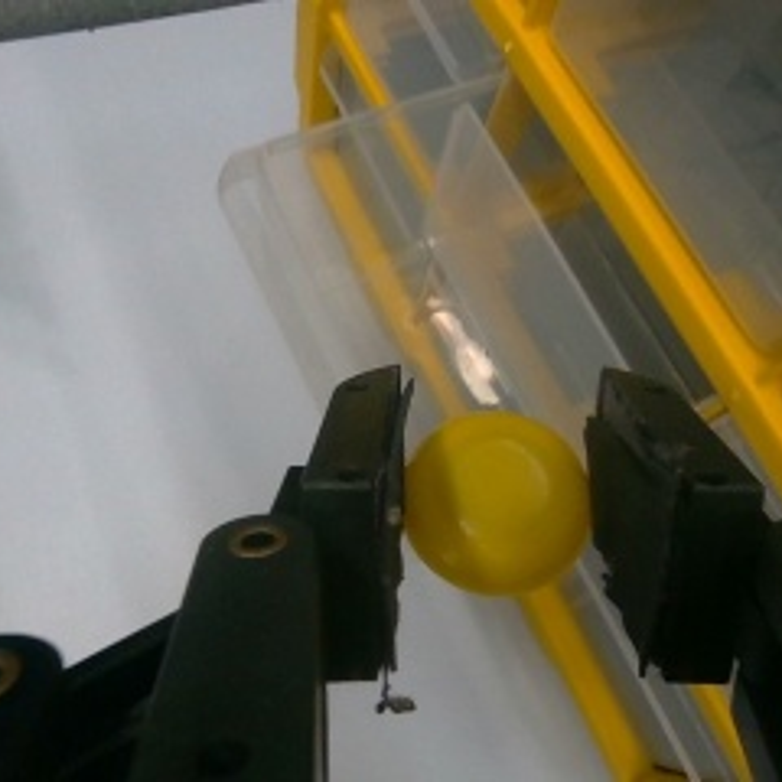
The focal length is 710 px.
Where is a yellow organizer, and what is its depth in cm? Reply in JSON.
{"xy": [461, 246], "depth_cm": 25.9}
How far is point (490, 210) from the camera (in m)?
0.230
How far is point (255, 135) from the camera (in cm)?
43.2
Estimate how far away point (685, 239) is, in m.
0.186
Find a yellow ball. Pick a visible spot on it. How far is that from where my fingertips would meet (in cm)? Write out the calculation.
Where the fingertips would meet: at (484, 444), depth: about 11.2 cm
Yellow ball: at (493, 474), depth: about 8.7 cm
Forward = object depth - fingertip depth = 8.7 - 11.2 = -2.5 cm
Right of the fingertips: about -0.1 cm
Down from the fingertips: about 0.2 cm
Straight-line distance = sqrt(forward^2 + right^2 + down^2) = sqrt((-2.5)^2 + (-0.1)^2 + 0.2^2) = 2.5 cm
